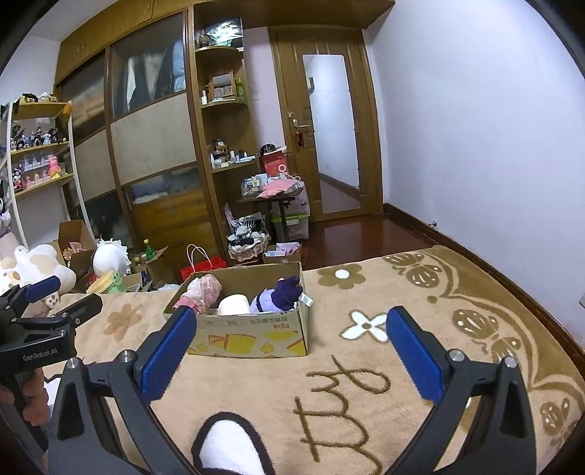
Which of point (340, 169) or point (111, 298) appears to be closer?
point (111, 298)

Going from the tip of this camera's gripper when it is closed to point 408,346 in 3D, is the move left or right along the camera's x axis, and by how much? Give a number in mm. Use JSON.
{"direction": "right", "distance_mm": 48}

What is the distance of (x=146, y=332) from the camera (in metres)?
0.435

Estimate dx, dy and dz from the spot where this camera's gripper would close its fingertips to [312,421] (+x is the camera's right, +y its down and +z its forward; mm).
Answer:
(28, 211, 111)

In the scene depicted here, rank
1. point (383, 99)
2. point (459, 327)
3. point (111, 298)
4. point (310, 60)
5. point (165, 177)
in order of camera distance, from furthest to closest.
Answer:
point (383, 99), point (310, 60), point (165, 177), point (111, 298), point (459, 327)

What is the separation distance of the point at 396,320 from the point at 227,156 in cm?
159.7

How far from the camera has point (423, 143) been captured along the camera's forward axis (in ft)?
4.554

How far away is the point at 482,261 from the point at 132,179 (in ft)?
7.718

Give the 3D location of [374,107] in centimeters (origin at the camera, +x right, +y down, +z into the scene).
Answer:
(80.5, -131.0, 179.6)

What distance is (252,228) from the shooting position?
4.967 ft

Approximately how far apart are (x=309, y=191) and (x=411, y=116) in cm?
115.4

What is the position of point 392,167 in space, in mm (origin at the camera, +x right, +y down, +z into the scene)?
(973, -725, 1936)

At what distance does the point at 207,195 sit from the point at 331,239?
1041 mm

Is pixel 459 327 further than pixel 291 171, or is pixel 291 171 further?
pixel 291 171

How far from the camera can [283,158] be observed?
5.783 feet

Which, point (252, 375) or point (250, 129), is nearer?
point (252, 375)

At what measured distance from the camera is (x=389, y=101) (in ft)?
5.346

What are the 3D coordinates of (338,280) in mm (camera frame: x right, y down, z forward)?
(111, 91, 532)

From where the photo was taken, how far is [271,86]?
1.628m

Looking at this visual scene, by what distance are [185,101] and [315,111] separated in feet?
3.828

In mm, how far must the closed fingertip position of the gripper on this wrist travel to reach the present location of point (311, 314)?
339

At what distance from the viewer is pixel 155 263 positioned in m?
1.181

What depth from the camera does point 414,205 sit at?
68.46 inches

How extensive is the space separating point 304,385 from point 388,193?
7.300 feet

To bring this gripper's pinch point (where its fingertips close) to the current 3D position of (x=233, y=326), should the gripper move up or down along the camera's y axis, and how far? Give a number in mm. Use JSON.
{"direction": "down", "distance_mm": 95}

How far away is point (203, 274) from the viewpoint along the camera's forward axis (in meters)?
0.461

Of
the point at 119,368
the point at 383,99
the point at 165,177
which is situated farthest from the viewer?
the point at 383,99
